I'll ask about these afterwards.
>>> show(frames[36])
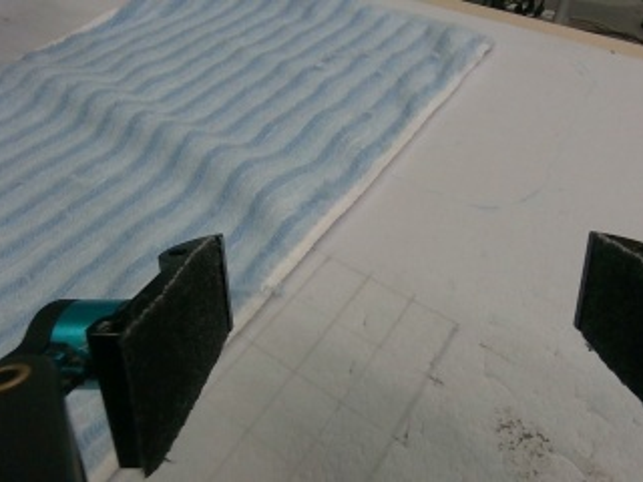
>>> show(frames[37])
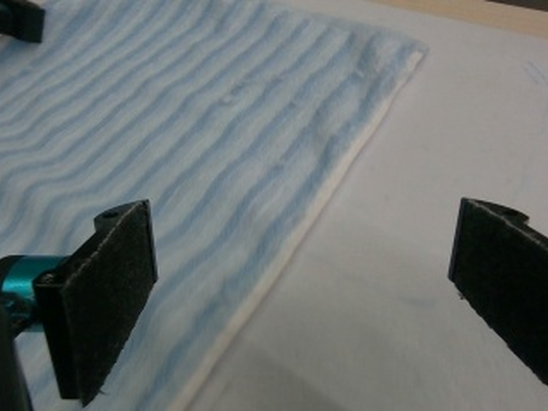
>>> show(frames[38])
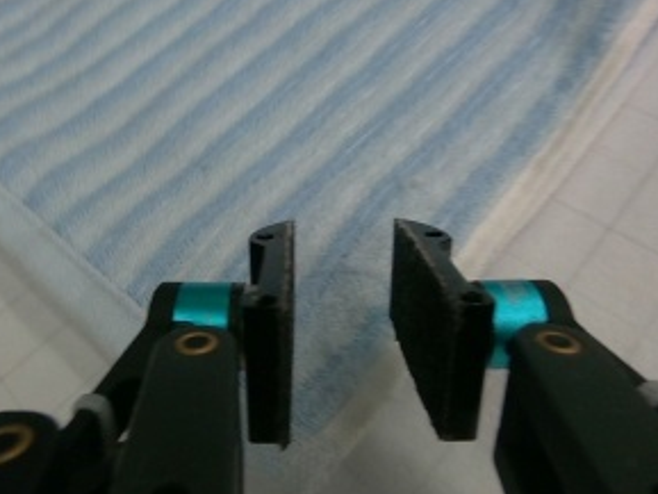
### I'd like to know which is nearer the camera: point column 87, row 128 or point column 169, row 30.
Point column 87, row 128

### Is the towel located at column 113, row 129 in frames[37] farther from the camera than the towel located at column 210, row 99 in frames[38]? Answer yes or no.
Yes

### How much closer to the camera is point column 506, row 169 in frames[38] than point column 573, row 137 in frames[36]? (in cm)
7.5 cm

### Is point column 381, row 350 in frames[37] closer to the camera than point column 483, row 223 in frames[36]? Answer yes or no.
Yes

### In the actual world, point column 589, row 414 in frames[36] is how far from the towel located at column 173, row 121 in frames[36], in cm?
~23.9 cm

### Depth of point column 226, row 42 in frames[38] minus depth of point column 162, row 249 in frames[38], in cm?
~5.1 cm

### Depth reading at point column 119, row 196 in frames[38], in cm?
~15.7 cm

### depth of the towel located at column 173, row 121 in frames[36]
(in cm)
~25.0 cm

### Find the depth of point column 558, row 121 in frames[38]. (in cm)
~16.3 cm

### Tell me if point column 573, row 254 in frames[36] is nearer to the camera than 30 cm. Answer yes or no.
Yes

